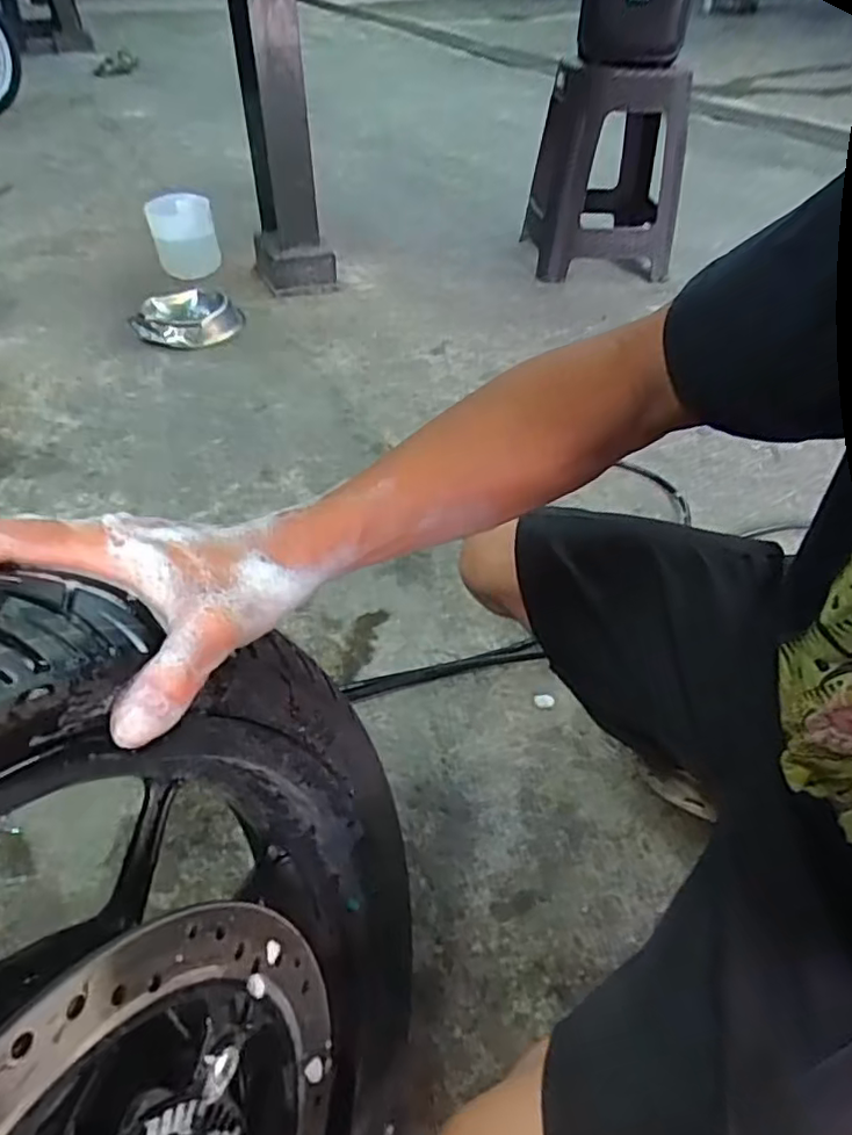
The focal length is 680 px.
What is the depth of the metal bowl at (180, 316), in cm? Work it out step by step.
Edges: (134, 332), (239, 310)
True span ≈ 23.6 cm
Apparent span = √((239 - 134)² + (332 - 310)²) = 107 px
Distance from the camera = focal length × true span / apparent span = 680 × 23.6 / 107 = 150.0 cm
